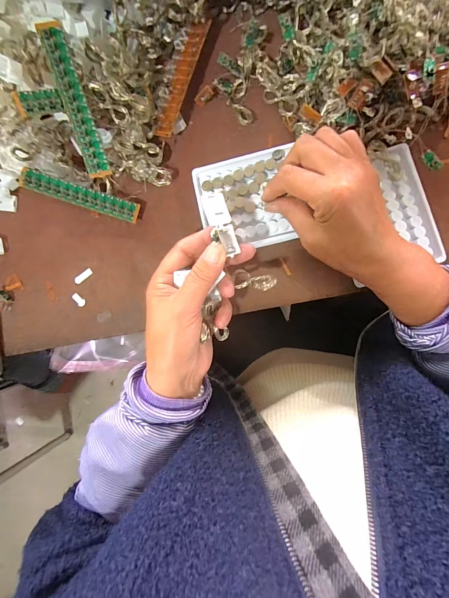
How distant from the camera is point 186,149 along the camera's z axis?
1.076ft

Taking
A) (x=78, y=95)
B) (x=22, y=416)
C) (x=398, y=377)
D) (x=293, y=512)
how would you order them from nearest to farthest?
1. (x=293, y=512)
2. (x=398, y=377)
3. (x=78, y=95)
4. (x=22, y=416)

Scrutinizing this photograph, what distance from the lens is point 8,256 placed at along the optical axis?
1.127 feet

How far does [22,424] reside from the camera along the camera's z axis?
3.841 ft

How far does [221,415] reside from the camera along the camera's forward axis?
271 millimetres

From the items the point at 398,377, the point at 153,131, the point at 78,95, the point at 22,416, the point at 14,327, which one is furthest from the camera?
the point at 22,416

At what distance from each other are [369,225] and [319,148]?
0.249ft

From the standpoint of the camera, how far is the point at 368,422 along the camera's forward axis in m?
0.238

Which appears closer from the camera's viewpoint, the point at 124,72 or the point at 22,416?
the point at 124,72

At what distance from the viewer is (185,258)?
0.257 metres

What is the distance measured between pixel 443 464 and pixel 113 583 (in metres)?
0.215

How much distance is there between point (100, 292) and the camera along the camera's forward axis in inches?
13.14

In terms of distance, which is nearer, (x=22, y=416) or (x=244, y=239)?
(x=244, y=239)

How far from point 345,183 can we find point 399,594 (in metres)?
0.253

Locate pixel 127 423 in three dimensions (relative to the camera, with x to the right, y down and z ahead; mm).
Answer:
(-87, 111, 253)

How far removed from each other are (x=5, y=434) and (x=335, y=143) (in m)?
1.550

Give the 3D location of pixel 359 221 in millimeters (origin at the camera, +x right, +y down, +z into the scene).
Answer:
(107, -62, 224)

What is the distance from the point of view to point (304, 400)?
302 mm

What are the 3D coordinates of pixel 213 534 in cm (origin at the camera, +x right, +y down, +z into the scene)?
(-0.7, 15.6, 18.6)

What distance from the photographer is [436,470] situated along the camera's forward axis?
0.184m

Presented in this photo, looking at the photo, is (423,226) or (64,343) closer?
(423,226)

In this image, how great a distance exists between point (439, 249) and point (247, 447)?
276 mm

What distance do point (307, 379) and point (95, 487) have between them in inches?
10.44
